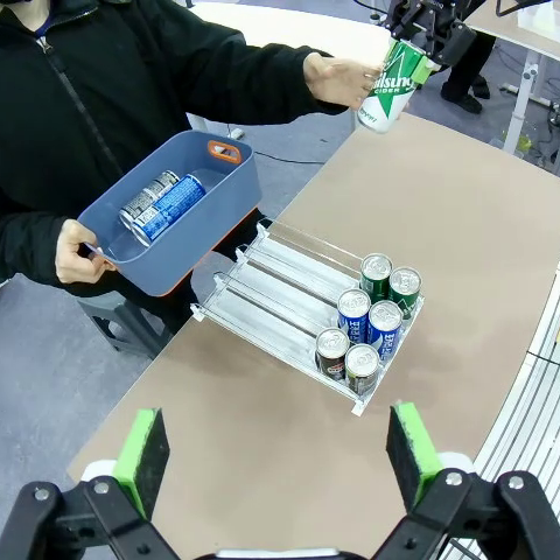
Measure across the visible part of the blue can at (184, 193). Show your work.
Actual size ≈ 7.9 cm
Endpoints: (164, 212), (199, 181)
Size in pixels = sqrt((199 - 164)^2 + (212 - 181)^2) = 47 px
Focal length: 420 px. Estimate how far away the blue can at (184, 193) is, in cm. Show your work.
Depth = focal length * actual size / size in pixels = 420 * 7.9 / 47 = 70.6 cm
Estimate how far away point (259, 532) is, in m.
0.607
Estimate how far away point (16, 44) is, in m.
0.512
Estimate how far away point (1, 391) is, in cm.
179.3
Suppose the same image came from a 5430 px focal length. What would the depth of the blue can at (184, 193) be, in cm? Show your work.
Depth = focal length * actual size / size in pixels = 5430 * 7.9 / 47 = 912.7 cm
